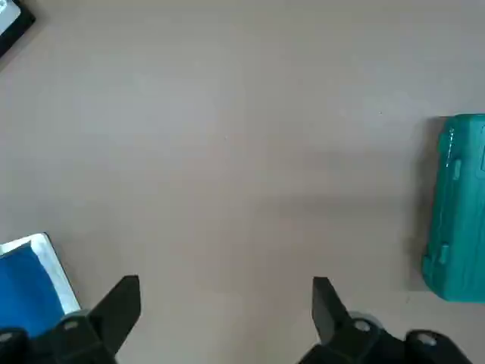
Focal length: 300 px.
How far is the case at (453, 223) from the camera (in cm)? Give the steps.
Real span ≈ 33.5 cm
Endpoints: (453, 117), (453, 300)
Span in the image = 300 − 117 = 183 px
Distance from the camera = focal length × real span / span in the image = 300 × 33.5 / 183 = 54.9 cm
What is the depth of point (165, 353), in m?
0.656
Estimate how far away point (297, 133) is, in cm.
56.0
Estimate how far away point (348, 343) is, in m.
0.087
